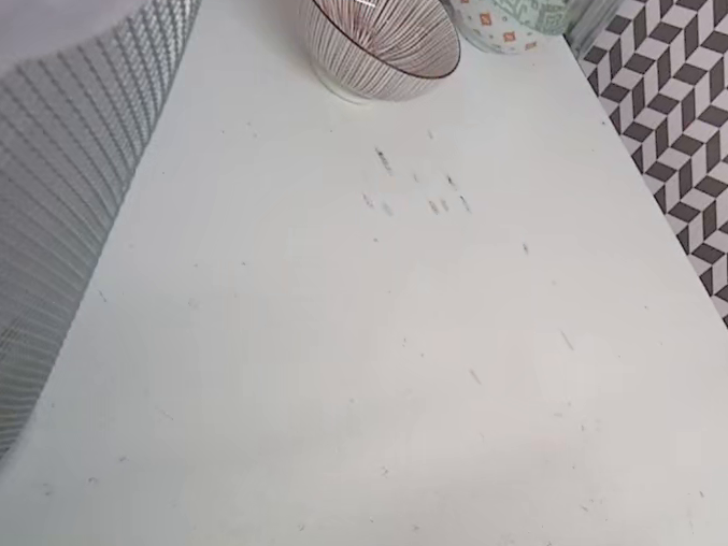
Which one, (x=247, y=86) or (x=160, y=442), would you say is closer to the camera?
(x=160, y=442)

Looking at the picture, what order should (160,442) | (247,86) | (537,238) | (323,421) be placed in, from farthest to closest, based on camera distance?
(537,238) → (247,86) → (323,421) → (160,442)

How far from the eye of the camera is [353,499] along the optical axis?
0.37 meters

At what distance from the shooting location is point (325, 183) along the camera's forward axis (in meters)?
0.50

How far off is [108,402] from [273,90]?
246 millimetres

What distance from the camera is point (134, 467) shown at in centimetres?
34.0

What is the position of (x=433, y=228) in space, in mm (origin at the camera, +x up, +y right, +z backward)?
(27, 54, -527)

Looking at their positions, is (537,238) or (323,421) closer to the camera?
(323,421)

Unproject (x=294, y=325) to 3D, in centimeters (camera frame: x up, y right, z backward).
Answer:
(-3.0, -3.4, -42.1)

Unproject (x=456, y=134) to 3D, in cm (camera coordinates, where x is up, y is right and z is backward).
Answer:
(10.2, 8.1, -60.9)

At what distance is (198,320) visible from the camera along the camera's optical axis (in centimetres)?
39.5

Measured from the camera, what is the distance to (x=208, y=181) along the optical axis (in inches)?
17.85

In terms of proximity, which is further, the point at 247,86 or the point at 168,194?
the point at 247,86

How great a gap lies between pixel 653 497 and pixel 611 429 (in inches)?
2.15

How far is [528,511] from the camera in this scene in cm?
41.9

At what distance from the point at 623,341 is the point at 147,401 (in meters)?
0.37

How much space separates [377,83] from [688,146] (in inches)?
13.80

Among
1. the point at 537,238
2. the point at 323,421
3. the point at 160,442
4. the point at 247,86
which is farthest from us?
the point at 537,238

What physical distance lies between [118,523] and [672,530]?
1.160ft

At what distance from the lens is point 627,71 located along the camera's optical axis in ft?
2.43

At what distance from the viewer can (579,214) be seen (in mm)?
641

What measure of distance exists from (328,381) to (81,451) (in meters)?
0.12

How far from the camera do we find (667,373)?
0.57 meters
